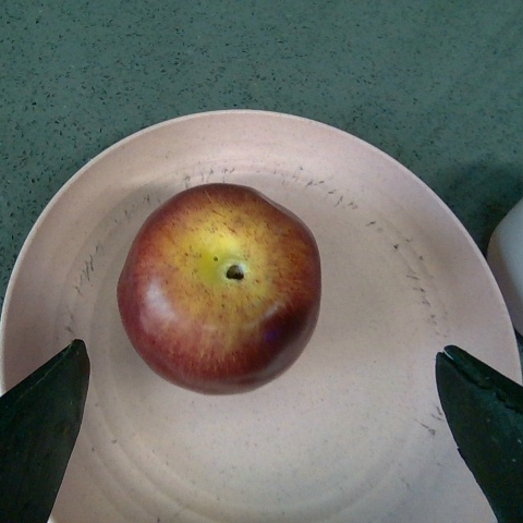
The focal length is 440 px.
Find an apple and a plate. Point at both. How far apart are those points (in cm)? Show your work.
Apple: at (221, 286), depth: about 13.5 cm
Plate: at (385, 328), depth: about 21.3 cm
Gap across the image: about 8.4 cm
Depth gap = 21.3 - 13.5 = 7.8 cm
Straight-line distance = sqrt(gap across the image^2 + depth gap^2) = sqrt(8.4^2 + 7.8^2) = 11.5 cm
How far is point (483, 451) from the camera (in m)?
0.085
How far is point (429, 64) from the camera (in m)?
0.310
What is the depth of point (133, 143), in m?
0.207
